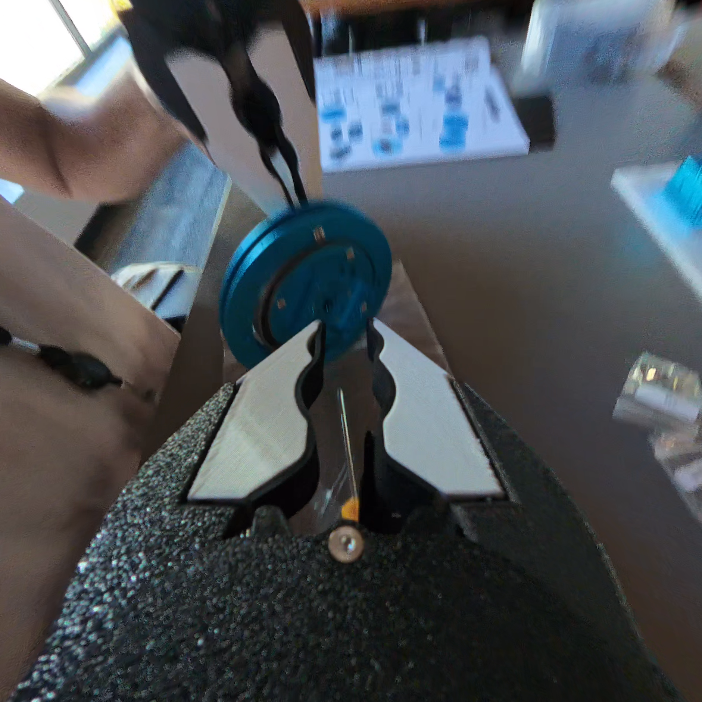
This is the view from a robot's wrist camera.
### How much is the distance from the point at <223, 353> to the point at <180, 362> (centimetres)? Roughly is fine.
4 cm.

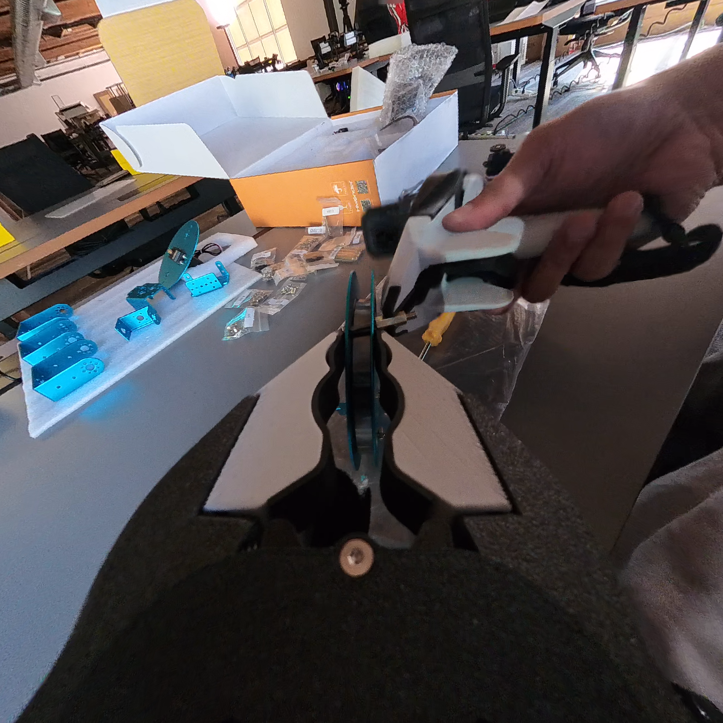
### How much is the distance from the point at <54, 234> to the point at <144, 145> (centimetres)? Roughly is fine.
69 cm.

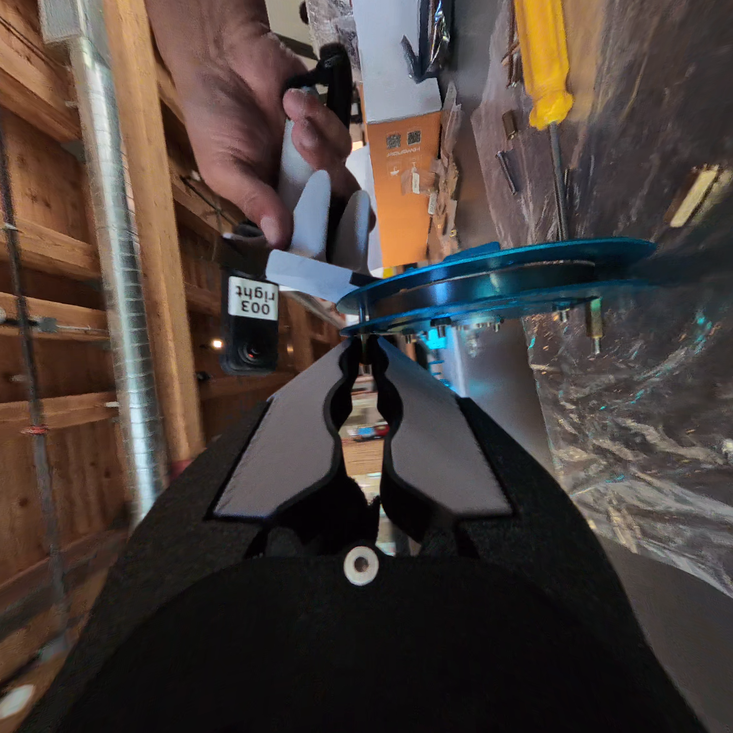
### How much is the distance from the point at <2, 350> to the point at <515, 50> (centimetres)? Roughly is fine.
328 cm.

